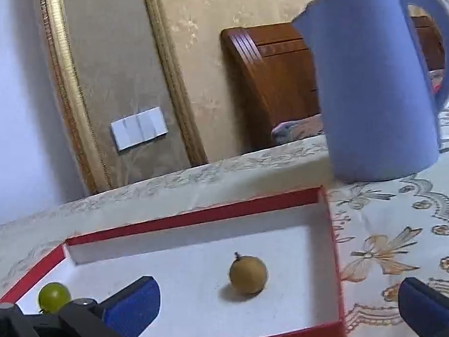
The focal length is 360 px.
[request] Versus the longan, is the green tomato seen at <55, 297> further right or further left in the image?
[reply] left
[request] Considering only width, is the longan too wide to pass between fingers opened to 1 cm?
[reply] yep
